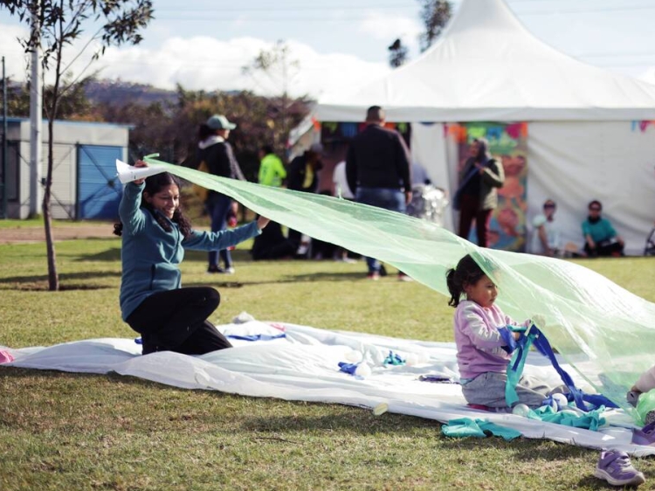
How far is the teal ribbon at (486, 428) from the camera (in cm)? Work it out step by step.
Edges: (441, 429), (521, 433)
Real size: about 36.3 cm
Size in the image = sqrt((521 - 441)^2 + (433 - 429)^2) = 80 px
Focal length: about 890 px
Distance = focal length * real size / size in the image = 890 * 36.3 / 80 = 403.8 cm
